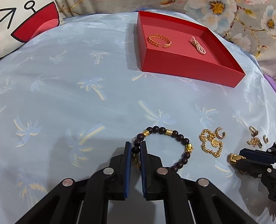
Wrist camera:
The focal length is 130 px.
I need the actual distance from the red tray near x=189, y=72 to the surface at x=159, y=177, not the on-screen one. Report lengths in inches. approximately 8.1 in
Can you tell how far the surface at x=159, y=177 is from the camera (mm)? approximately 75 mm
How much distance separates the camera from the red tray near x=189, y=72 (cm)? approximately 22.6 cm
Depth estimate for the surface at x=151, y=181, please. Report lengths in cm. approximately 7.2 cm
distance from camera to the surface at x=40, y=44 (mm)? approximately 252 mm
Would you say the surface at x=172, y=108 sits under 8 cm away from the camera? no
